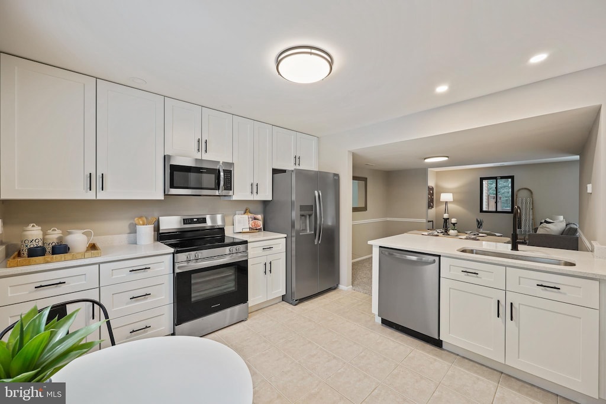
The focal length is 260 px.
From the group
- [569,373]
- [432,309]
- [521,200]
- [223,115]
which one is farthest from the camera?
[521,200]

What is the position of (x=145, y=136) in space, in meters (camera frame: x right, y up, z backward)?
(-1.56, 0.65, -2.58)

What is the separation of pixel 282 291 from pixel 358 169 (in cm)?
356

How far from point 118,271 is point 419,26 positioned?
291 centimetres

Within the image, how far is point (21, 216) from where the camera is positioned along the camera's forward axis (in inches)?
89.4

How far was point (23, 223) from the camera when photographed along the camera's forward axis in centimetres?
228

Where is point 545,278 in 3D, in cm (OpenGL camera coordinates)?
(174, -55, -186)

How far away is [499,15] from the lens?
1526mm

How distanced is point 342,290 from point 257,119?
278cm

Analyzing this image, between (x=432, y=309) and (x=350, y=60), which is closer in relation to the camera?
(x=350, y=60)

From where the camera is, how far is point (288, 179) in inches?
136

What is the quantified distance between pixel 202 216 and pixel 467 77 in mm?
3121

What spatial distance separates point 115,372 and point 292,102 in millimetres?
2619

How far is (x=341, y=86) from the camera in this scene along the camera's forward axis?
2.47 meters

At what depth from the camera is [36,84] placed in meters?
2.04

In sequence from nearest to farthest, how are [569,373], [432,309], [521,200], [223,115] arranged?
1. [569,373]
2. [432,309]
3. [223,115]
4. [521,200]

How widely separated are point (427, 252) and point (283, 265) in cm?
180

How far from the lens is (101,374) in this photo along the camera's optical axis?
996 mm

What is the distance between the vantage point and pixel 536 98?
2307 mm

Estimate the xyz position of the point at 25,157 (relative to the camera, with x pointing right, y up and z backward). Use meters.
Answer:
(-2.16, 0.35, -2.03)

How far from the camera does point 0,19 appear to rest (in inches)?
62.1

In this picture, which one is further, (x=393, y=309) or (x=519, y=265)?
(x=393, y=309)
